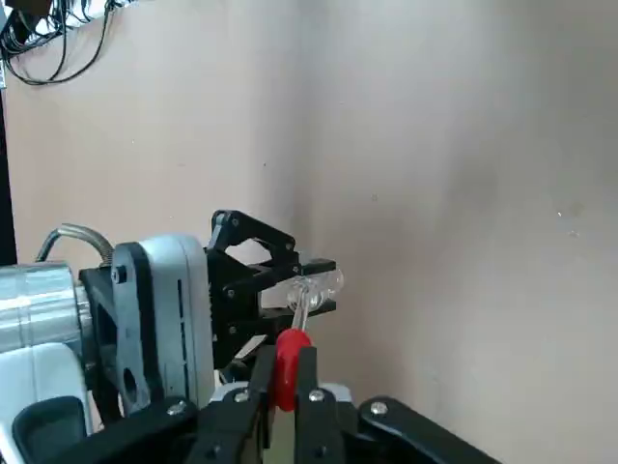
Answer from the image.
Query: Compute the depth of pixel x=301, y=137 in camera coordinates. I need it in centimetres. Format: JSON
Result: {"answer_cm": 48.5}
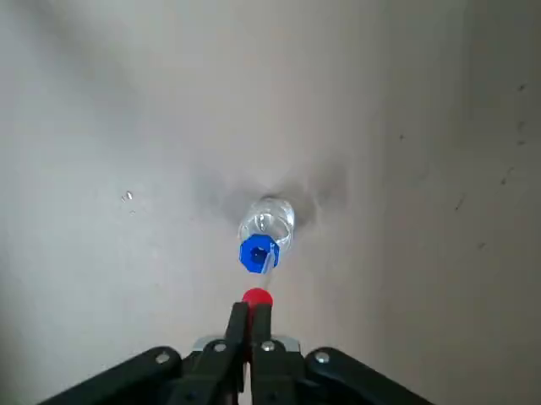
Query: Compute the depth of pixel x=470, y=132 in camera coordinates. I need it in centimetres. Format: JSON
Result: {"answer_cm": 33.4}
